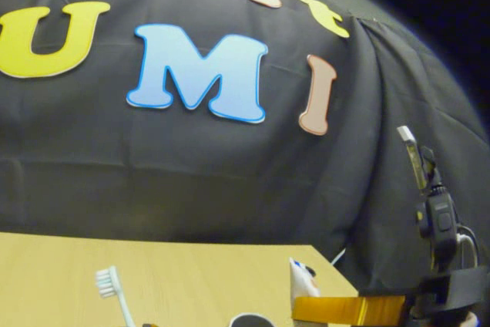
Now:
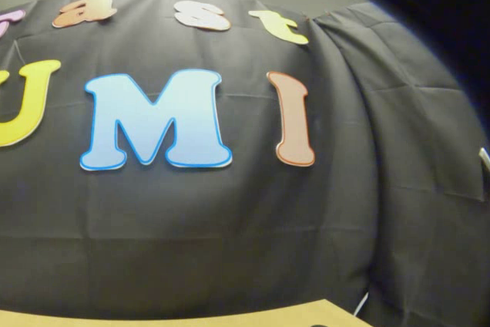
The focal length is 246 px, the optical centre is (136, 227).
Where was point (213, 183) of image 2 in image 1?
[245, 134]
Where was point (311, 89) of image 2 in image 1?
[340, 75]
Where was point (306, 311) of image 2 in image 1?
[296, 252]
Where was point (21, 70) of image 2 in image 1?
[65, 8]
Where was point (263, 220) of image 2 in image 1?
[276, 172]
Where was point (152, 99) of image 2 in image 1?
[203, 54]
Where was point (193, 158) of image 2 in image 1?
[232, 111]
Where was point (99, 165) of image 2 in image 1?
[146, 103]
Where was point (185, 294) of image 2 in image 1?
[203, 224]
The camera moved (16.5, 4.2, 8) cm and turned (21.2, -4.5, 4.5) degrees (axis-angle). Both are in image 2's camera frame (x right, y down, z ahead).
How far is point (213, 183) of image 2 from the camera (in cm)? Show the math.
Same point in image 1: (245, 134)
Lens distortion: too large to triangulate
Estimated depth: about 65.8 cm
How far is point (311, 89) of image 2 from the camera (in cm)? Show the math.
Same point in image 1: (340, 75)
Lens distortion: too large to triangulate
Estimated depth: about 60.6 cm
